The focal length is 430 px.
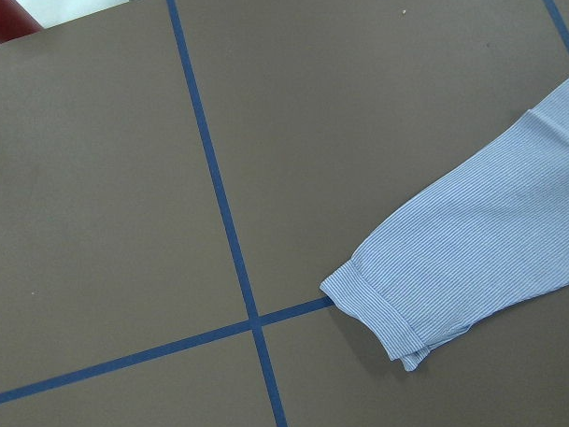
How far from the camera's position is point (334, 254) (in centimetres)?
43.9

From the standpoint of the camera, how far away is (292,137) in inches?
18.42

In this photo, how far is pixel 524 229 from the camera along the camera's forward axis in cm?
42.6

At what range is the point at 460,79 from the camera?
465 mm

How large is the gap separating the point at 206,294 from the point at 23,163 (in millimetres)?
259

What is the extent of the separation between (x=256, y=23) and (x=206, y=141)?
0.495ft

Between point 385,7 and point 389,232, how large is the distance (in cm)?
25.6

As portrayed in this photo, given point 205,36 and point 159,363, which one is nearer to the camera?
point 159,363

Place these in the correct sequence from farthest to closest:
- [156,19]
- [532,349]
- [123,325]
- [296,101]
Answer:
[156,19]
[296,101]
[123,325]
[532,349]

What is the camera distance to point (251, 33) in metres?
0.498

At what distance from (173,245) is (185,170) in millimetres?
82

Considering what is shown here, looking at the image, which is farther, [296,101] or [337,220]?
[296,101]

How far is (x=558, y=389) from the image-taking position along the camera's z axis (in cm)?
39.5

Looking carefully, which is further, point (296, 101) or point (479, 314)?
point (296, 101)

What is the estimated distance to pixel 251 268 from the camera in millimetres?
443

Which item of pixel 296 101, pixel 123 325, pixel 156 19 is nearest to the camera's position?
pixel 123 325

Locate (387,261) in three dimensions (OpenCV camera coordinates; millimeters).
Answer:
(101, 47, 429)

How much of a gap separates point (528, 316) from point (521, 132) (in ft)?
0.605

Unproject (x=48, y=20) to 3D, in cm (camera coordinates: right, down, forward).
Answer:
(-34.7, -28.4, 63.9)

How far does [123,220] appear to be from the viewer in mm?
465

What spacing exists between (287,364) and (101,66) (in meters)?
0.393

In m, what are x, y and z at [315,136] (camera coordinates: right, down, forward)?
(0.033, -0.082, 0.466)

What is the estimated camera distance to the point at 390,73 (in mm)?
473
